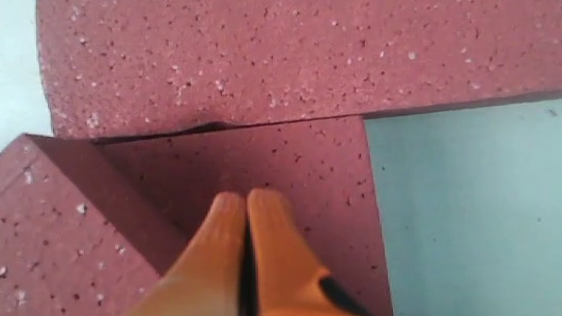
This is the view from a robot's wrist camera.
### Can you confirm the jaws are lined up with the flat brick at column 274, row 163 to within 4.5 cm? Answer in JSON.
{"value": true}

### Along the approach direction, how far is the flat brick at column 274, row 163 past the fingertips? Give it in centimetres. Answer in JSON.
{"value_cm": 6.8}

